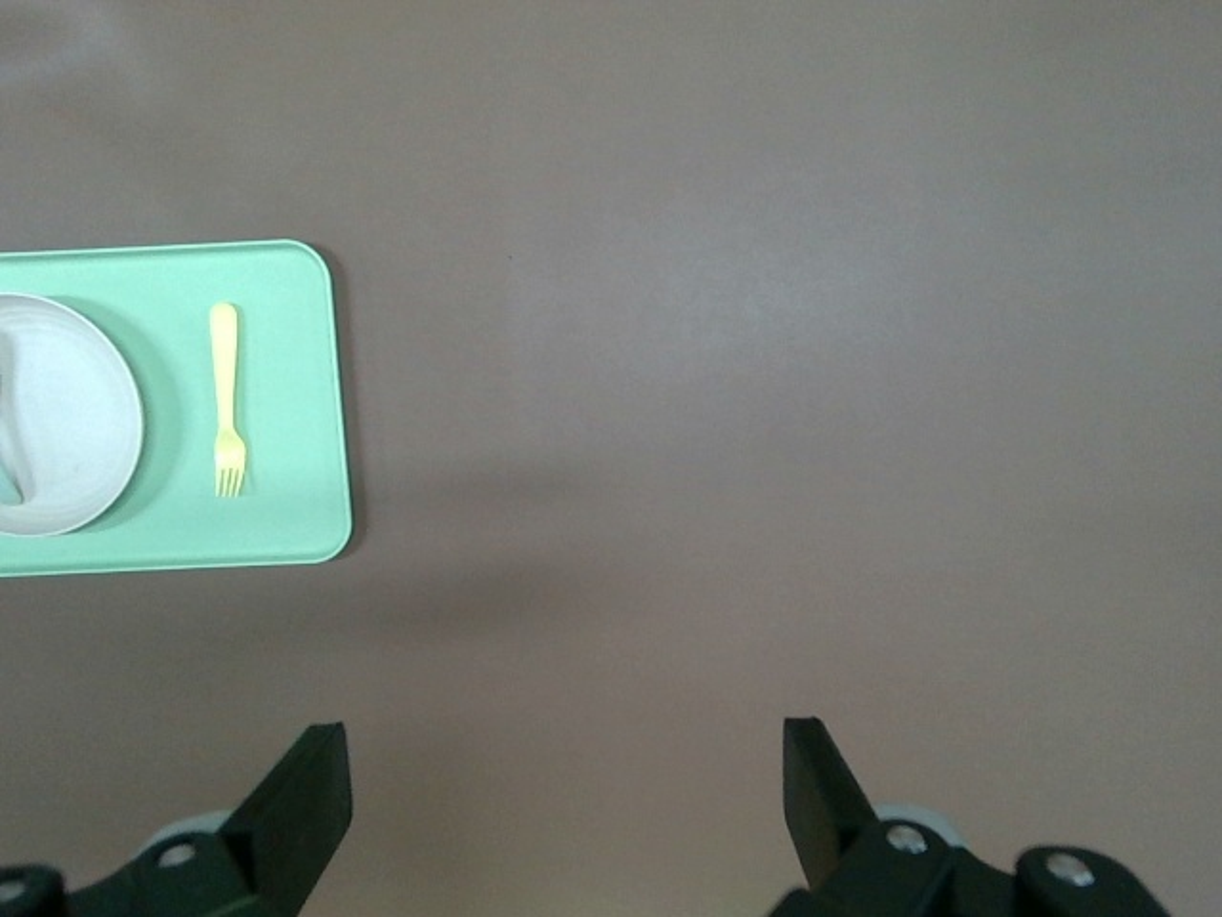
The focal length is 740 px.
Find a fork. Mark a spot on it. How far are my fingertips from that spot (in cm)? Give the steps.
Where the fingertips would meet: pixel (566, 730), depth ≈ 16.4 cm
Fork: pixel (224, 398), depth ≈ 60.9 cm
Forward = object depth - fingertip depth = 60.9 - 16.4 = 44.5 cm
Right of the fingertips ≈ -31.3 cm
Down from the fingertips ≈ -11.2 cm
Distance = √(forward² + right² + down²) = √(44.5² + (-31.3)² + (-11.2)²) = 55.5 cm
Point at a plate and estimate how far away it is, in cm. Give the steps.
Location: (77, 411)
Edges: (72, 310), (72, 530)
Size in pixels = 530 - 310 = 220 px
Physical size ≈ 18.2 cm
Depth = focal length · physical size / size in pixels = 740 · 18.2 / 220 = 61.2 cm
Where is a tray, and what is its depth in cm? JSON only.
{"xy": [287, 497], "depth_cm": 62.0}
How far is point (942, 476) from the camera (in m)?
0.619
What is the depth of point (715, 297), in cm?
60.2
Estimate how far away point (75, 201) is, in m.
0.594
